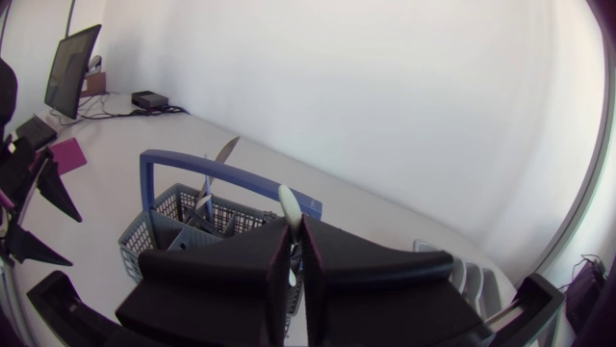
What's the extra depth of the spot at pixel (x=315, y=65) beyond the spot at pixel (x=423, y=80)?
About 4.7 inches.
So how far away from us is the spot at pixel (x=212, y=158) in this picture?
About 25.1 inches.
Checking: how far is the spot at pixel (x=116, y=93) from my camera right now?
About 39.9 inches.
Can you see whether the spot at pixel (x=114, y=204) or the spot at pixel (x=365, y=217) is farther from the camera?
The spot at pixel (x=365, y=217).
The spot at pixel (x=114, y=204) to the spot at pixel (x=365, y=217), how far?
About 24.7 inches.
For this image, determine the depth of the spot at pixel (x=474, y=144).
About 20.2 inches.
From the spot at pixel (x=315, y=65), how far is the spot at pixel (x=423, y=80)?
About 13.5 inches.
